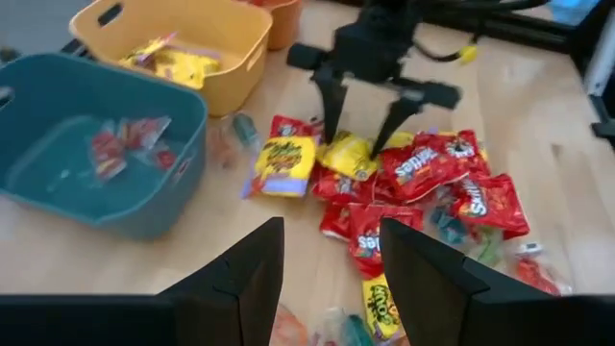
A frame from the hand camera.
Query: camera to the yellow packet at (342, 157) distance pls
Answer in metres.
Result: around 0.335 metres
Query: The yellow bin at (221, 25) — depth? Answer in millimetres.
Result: around 414 millimetres
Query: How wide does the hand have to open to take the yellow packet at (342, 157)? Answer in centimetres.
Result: around 6.3 centimetres
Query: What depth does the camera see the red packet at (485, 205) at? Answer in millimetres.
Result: around 313 millimetres
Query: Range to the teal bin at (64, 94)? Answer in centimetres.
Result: around 33.4 centimetres
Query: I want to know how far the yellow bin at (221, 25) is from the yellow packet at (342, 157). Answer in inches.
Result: around 9.9 inches
